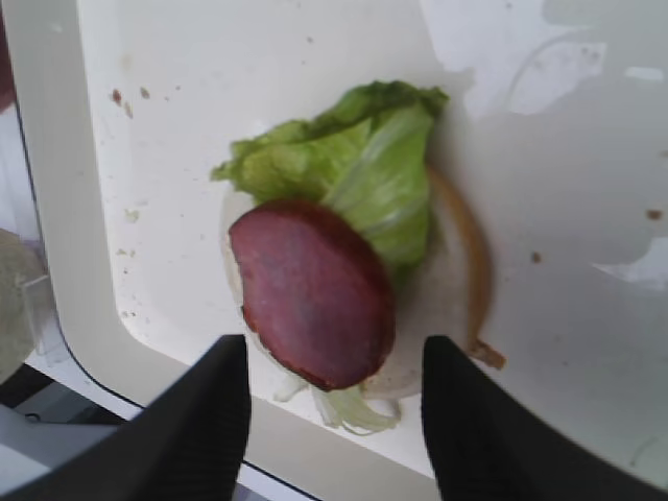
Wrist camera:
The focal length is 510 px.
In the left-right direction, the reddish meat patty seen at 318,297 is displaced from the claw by 0.2 in to the left.
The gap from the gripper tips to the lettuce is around 2.0 in.
